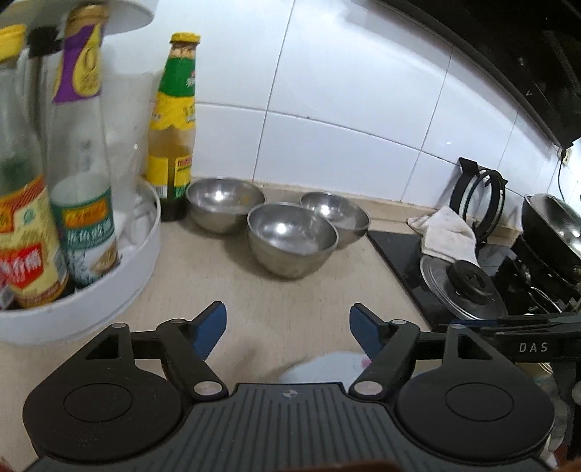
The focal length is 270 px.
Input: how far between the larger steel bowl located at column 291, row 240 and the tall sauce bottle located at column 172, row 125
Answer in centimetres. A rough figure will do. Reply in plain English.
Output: A string stretched from the larger steel bowl located at column 291, row 240 to the tall sauce bottle located at column 172, row 125 would measure 22 centimetres.
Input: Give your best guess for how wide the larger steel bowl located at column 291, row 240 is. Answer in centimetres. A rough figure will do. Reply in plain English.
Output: Width-wise, the larger steel bowl located at column 291, row 240 comes in at 11 centimetres.
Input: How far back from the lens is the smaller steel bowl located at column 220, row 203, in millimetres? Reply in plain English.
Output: The smaller steel bowl located at column 220, row 203 has a depth from the camera of 398 millimetres.
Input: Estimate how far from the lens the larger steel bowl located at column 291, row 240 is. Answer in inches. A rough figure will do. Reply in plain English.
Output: In this image, the depth of the larger steel bowl located at column 291, row 240 is roughly 14 inches.
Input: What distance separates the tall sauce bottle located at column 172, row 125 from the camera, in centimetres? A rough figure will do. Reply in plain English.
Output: The tall sauce bottle located at column 172, row 125 appears at a camera distance of 29 centimetres.
